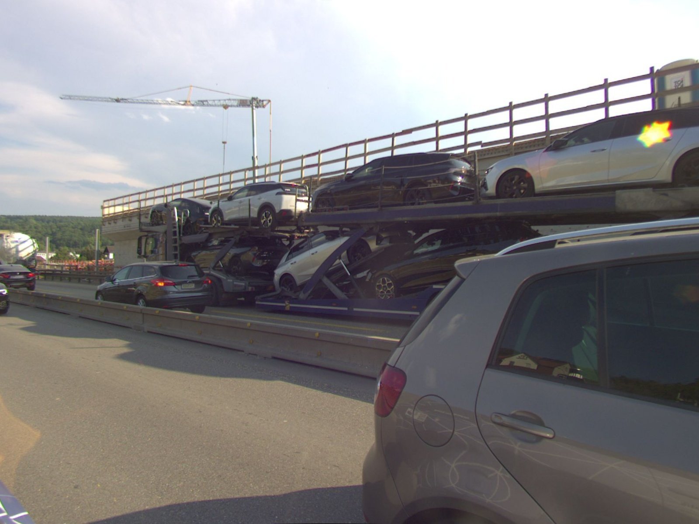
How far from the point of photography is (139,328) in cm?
920

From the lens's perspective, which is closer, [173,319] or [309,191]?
[173,319]

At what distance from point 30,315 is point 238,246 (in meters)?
6.19

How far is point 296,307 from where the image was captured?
454 inches

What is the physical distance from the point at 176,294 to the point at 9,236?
3331 centimetres

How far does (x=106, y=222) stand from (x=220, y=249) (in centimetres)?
2704

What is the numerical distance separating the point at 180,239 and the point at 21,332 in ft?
22.0

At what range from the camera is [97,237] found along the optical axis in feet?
134

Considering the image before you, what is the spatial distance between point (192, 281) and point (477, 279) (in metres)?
9.90

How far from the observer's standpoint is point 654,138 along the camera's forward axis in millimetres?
7124

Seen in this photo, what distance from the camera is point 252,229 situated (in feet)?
42.7

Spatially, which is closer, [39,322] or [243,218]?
[39,322]

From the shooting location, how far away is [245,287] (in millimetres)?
13012

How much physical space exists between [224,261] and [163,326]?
5.09 meters

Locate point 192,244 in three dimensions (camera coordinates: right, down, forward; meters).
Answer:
(-5.41, -0.60, 14.79)

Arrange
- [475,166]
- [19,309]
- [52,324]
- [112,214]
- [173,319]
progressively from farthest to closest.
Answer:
[112,214], [19,309], [52,324], [475,166], [173,319]

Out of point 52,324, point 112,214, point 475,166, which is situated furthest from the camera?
point 112,214

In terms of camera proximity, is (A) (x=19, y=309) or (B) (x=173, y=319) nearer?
(B) (x=173, y=319)

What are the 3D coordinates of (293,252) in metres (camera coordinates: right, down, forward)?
(-1.82, -0.30, 14.12)

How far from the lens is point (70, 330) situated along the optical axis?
944 cm

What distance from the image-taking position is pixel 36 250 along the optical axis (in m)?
33.1

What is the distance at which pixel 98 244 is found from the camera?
40762mm

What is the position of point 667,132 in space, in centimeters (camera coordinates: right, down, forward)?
(498, -197, 707)
